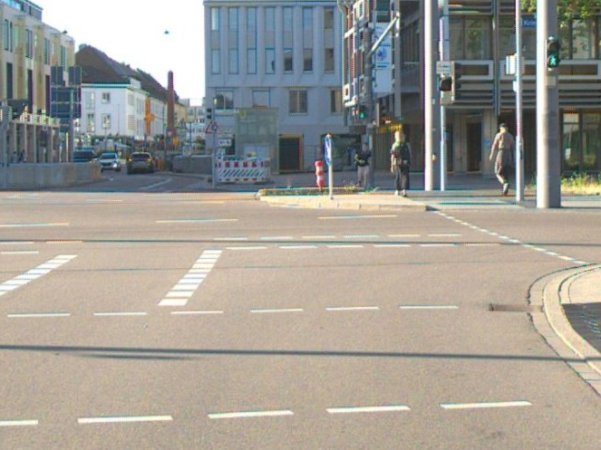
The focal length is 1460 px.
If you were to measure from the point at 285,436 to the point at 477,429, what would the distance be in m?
1.04

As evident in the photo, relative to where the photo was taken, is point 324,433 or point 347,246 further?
point 347,246

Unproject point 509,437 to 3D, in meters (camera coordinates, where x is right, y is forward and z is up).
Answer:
(1.09, 7.64, -1.05)

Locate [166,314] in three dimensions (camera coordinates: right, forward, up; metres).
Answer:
(-1.16, 12.86, -0.74)

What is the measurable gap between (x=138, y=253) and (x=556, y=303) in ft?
25.0

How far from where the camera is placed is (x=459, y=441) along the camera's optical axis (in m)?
7.54

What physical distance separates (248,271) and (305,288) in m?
2.30

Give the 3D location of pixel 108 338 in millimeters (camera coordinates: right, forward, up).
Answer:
(-1457, 11261, -813)

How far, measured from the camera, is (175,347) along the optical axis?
10.8m

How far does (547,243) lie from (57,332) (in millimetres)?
11097

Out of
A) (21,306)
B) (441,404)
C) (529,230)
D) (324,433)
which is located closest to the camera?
(324,433)

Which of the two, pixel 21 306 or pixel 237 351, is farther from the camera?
pixel 21 306

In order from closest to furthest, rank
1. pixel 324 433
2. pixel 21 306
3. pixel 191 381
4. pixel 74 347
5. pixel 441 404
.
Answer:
1. pixel 324 433
2. pixel 441 404
3. pixel 191 381
4. pixel 74 347
5. pixel 21 306

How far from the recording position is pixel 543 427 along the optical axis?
7881 mm

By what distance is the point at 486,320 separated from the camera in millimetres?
12331

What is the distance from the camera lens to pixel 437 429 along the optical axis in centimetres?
778

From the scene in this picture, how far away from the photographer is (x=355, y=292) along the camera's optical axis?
14.5 metres

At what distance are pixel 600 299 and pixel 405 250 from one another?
6.33 metres

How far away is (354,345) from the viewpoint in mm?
10906

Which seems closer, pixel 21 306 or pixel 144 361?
pixel 144 361

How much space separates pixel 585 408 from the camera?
845 cm

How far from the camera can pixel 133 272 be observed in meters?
17.2

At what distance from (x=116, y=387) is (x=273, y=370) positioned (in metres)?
1.11
